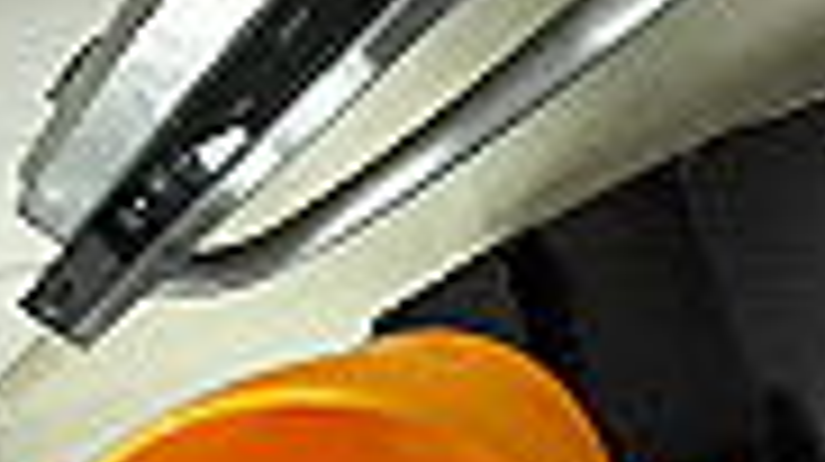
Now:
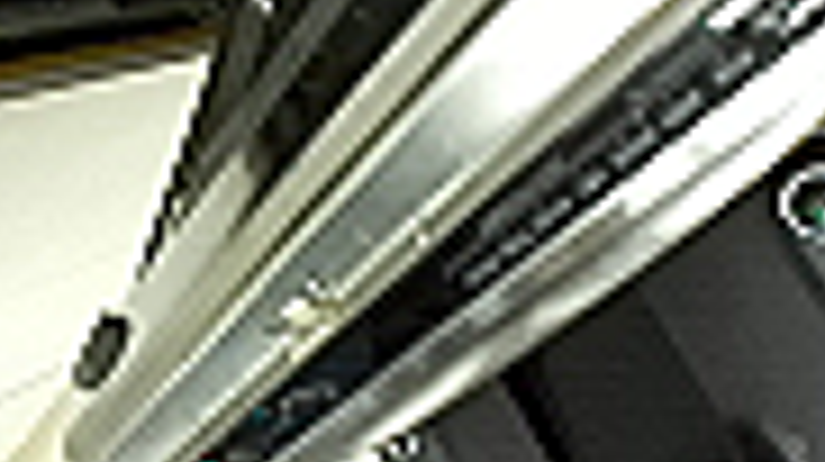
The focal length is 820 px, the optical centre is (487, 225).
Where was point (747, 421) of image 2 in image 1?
[787, 391]
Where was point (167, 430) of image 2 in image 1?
[112, 115]
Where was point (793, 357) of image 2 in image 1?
out of view
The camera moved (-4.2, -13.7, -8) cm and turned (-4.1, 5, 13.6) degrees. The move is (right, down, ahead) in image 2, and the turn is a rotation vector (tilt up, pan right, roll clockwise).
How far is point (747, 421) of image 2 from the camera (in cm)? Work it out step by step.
Same point in image 1: (787, 391)
Lens distortion: small
Without the rotation = (787, 391) rotated by (4.1, -5, -13.6) degrees = (729, 264)
Parallax in y = 264 - 421 = -157 px
Pixels from centre = 264 - 225 = 39 px
Depth = (focal length * move down - pixels from centre * move ahead) / parallax = (820 * (-13.7) - 39 * (-8)) / (-157) = (-11234 - (-312)) / (-157) = -10922 / (-157) = 69.6 cm
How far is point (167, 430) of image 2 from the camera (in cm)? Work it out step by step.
Same point in image 1: (112, 115)
Lens distortion: small
Without the rotation = (112, 115) rotated by (4.1, -5, -13.6) degrees = (-5, 154)
Parallax in y = 154 - 430 = -276 px
Pixels from centre = 154 - 225 = -71 px
Depth = (focal length * move down - pixels from centre * move ahead) / parallax = (820 * (-13.7) - (-71) * (-8)) / (-276) = (-11234 - 568) / (-276) = -11802 / (-276) = 42.8 cm
